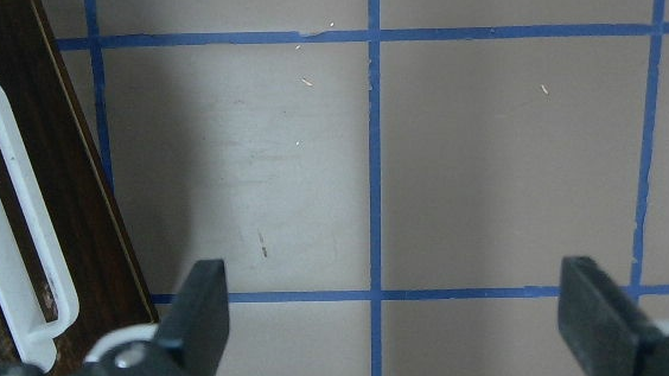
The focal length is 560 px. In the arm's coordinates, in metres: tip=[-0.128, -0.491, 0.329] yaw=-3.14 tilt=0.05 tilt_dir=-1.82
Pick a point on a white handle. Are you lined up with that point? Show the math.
White handle: pixel (32, 335)
Where the gripper would land: (370, 122)
Gap right in the image ≈ -0.205 m
Gap up in the image ≈ -0.103 m
Image right, in the arm's axes = (cos(yaw), sin(yaw)) = (cos(-3.14), sin(-3.14)) = (-1.000, -0.002)
Image up, in the arm's axes = (-sin(yaw), cos(yaw)) = (0.002, -1.000)
Move = gap right * image right + gap up * image up = -0.205 * (-1.000, -0.002) + (-0.103) * (0.002, -1.000) = (0.205, 0.103) m
Target = tip + move = (-0.128, -0.491) + (0.205, 0.103) = (0.077, -0.388) m
Distance to move = sqrt(0.205^2 + 0.103^2) = 0.229 m
Lined up (within 0.02 m)? 0.229 >= 0.02, so no
